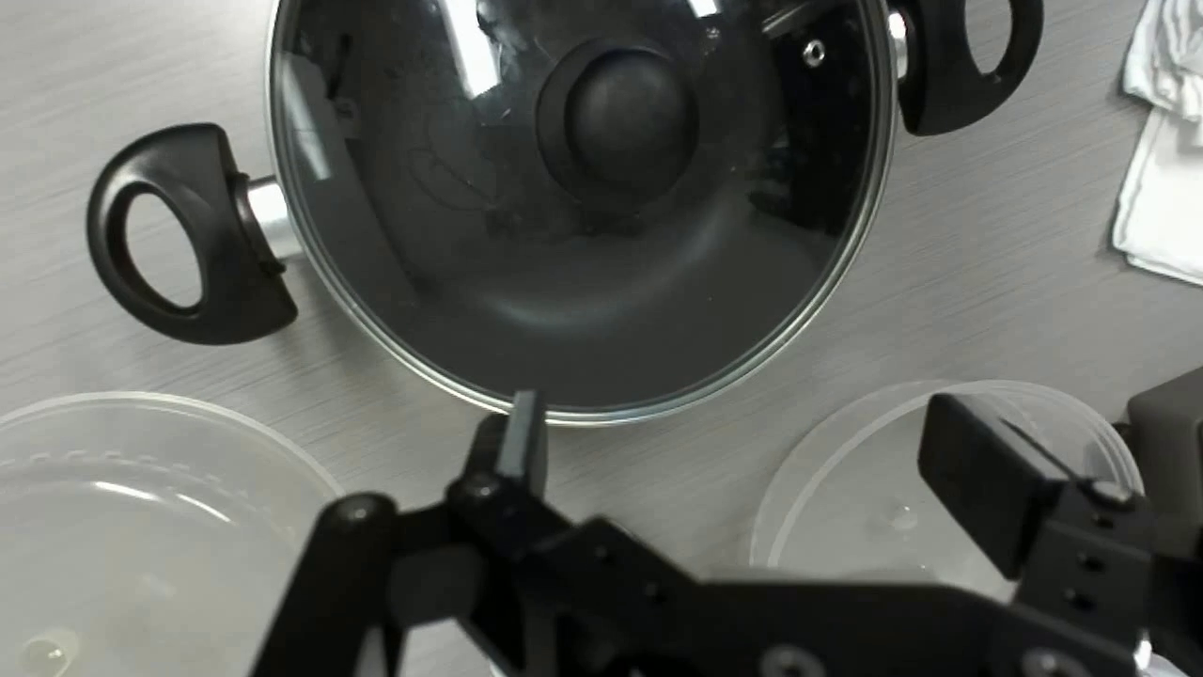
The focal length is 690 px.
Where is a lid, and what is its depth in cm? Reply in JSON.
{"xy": [583, 170], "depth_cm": 23.0}
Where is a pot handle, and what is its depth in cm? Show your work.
Pixel: (177, 167)
Edges: (137, 141), (221, 343)
Size in the image = √((221 − 137)² + (343 − 141)²) = 219 px
Actual size ≈ 7.7 cm
Distance = focal length × actual size ÷ size in the image = 690 × 7.7 ÷ 219 = 24.3 cm
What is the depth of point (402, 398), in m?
0.39
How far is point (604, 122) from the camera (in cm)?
22.1
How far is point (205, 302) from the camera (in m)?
0.26
